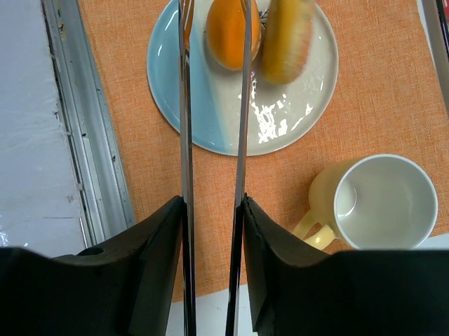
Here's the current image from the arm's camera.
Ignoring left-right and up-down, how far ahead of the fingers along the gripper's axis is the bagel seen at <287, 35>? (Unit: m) That'd be 0.165 m.
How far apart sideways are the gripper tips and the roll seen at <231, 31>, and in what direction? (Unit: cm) Just about 1.2 cm to the right.
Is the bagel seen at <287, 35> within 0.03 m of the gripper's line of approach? No
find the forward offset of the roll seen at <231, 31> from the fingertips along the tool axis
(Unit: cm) 18.4 cm forward.
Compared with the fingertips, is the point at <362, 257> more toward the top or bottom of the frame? The point at <362, 257> is nearer the bottom of the frame than the fingertips.
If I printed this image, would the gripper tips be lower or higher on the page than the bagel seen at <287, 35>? The gripper tips are lower in the image.
